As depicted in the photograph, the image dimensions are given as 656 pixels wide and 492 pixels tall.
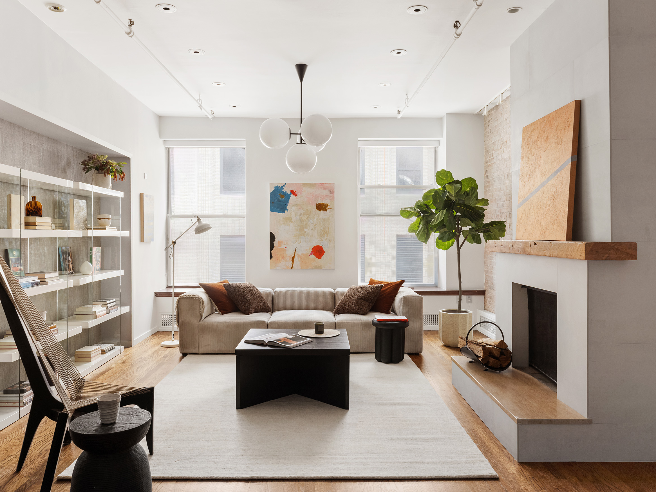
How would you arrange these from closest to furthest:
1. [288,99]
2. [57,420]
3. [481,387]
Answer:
[57,420]
[481,387]
[288,99]

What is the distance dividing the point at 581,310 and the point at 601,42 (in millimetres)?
1477

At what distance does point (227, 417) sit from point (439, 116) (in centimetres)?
479

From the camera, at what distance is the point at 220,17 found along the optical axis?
323 centimetres

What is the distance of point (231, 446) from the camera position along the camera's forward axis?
8.41 ft

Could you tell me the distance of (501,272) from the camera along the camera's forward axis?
11.5 ft

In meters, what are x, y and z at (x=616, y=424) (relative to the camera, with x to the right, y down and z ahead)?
(1.56, 0.97, 2.38)

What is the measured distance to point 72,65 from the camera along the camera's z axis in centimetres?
377

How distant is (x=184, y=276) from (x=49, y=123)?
10.3ft

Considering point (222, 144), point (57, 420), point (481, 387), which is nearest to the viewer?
point (57, 420)

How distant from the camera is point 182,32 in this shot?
11.4 ft

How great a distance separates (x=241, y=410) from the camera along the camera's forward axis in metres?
3.13

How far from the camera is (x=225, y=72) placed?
4330mm

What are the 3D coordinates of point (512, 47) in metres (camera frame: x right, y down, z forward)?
(1.54, -1.65, 3.65)

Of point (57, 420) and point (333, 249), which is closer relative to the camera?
point (57, 420)

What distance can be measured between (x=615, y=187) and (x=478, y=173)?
144 inches

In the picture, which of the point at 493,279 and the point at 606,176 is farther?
the point at 493,279

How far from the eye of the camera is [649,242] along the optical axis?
234cm

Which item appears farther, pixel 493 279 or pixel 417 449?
pixel 493 279

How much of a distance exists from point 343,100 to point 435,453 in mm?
4059

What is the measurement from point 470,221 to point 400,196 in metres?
1.64

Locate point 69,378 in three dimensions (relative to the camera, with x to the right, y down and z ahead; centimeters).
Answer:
(-139, 71, 237)

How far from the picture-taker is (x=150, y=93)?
4995mm
